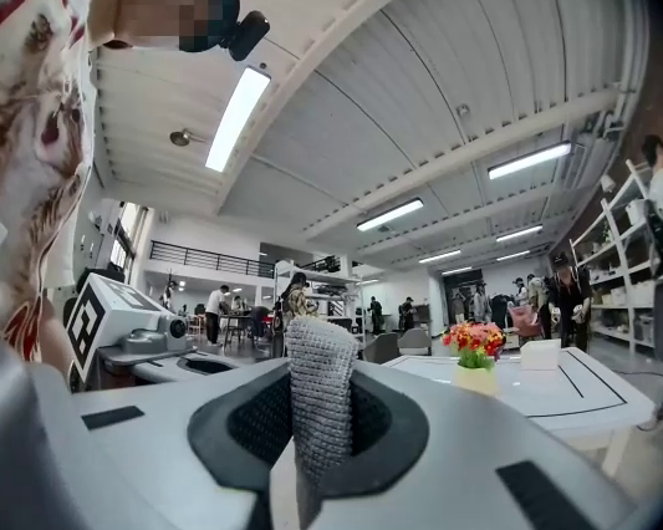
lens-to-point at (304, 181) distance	2.65 m
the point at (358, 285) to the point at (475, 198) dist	3.20 m
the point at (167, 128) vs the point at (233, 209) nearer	the point at (167, 128)
